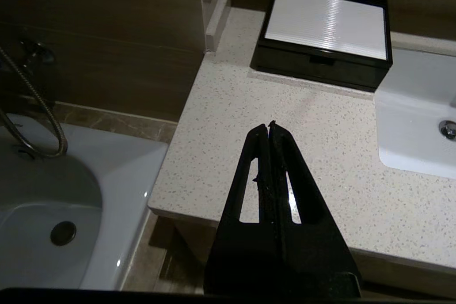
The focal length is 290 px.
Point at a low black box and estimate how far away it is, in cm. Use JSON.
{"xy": [324, 51], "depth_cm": 45.8}
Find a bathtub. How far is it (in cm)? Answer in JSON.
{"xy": [28, 198], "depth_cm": 96.8}
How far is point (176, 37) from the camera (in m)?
0.522
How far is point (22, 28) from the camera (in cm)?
57.2
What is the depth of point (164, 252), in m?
0.596
